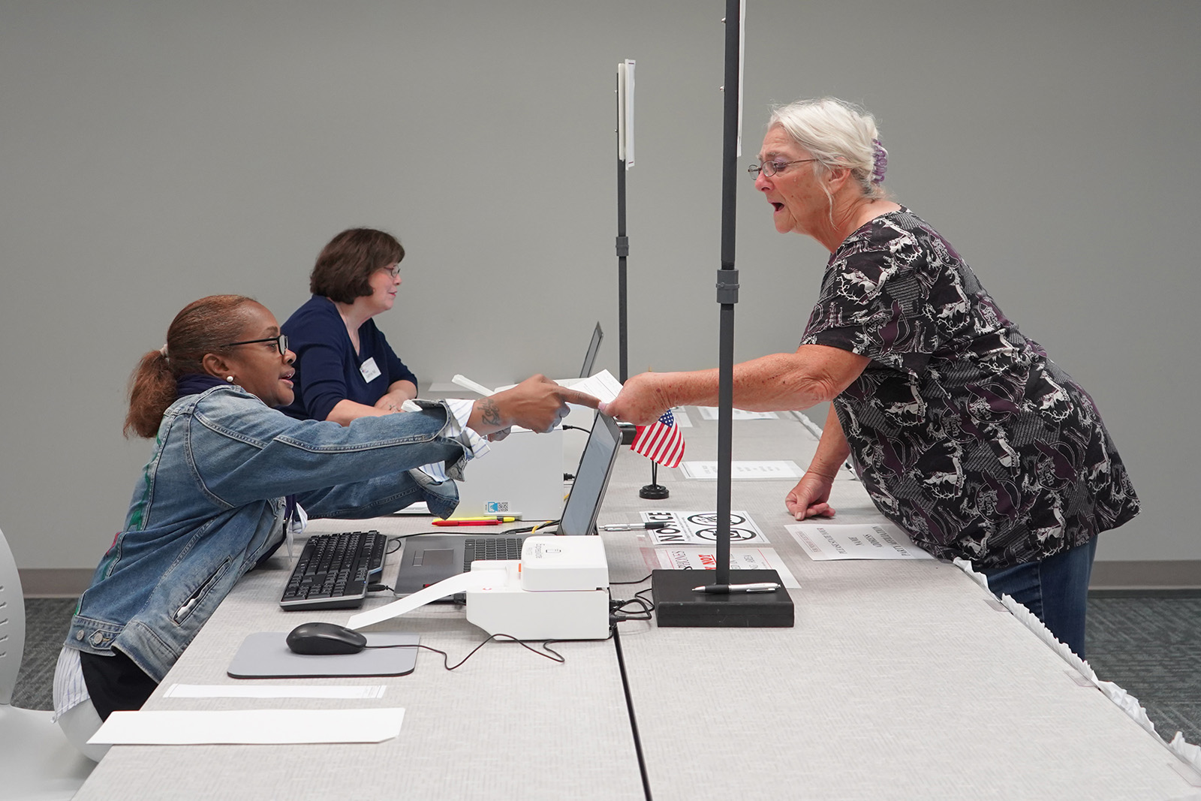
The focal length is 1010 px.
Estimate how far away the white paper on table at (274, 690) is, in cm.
132.1
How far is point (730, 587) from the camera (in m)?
1.610
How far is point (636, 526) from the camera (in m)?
2.115
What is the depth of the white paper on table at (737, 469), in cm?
266.8
